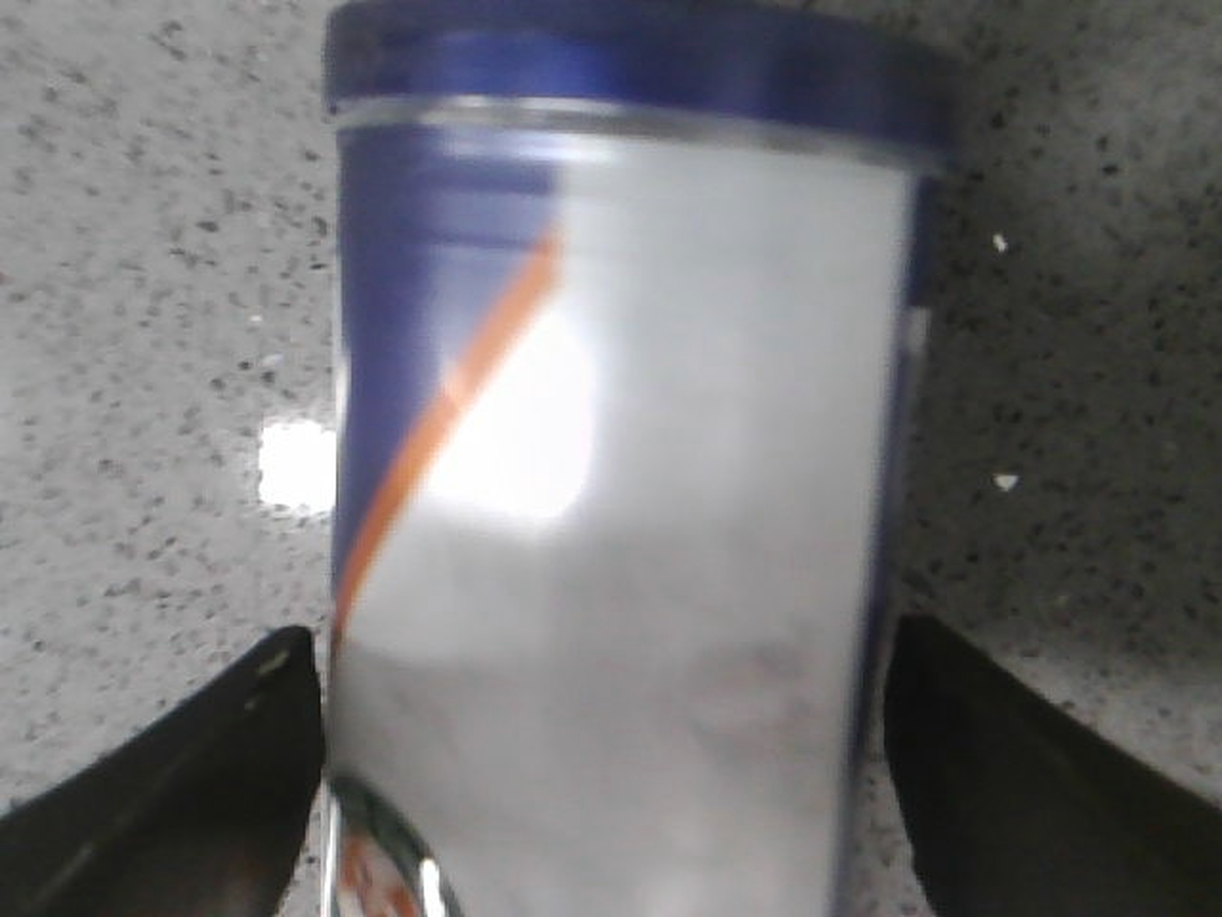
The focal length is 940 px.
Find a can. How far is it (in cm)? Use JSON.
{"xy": [631, 234], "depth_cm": 8.8}
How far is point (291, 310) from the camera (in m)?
0.173
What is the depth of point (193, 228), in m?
0.174
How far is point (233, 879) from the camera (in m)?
0.089
